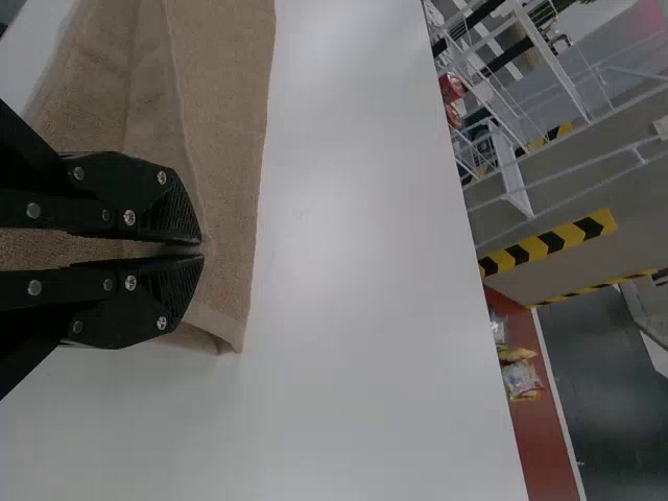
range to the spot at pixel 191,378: 0.9 ft
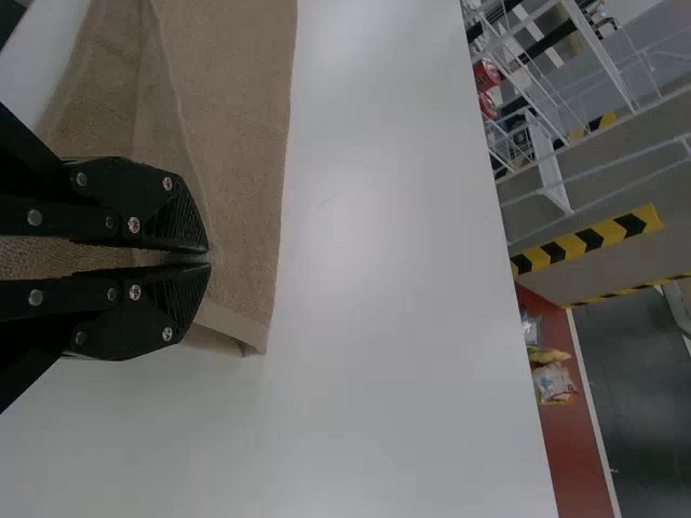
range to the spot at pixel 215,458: 0.8 ft
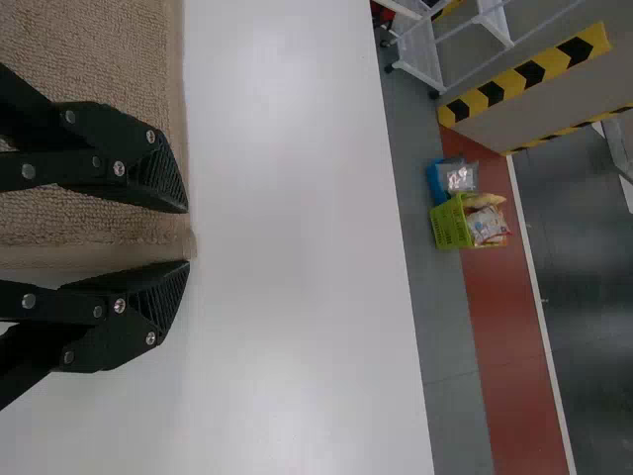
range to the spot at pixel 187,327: 0.6 ft
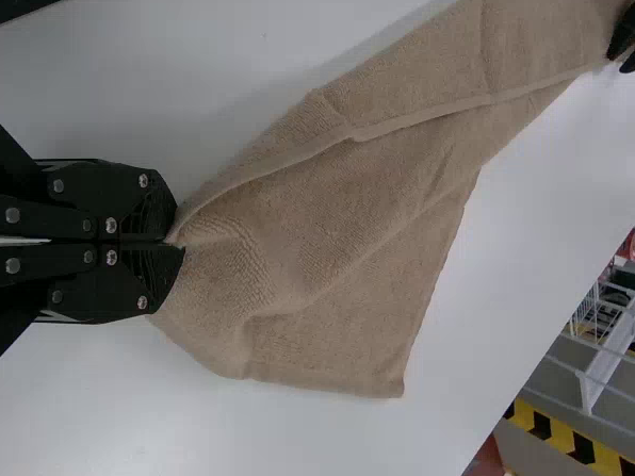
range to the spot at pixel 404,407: 1.4 ft
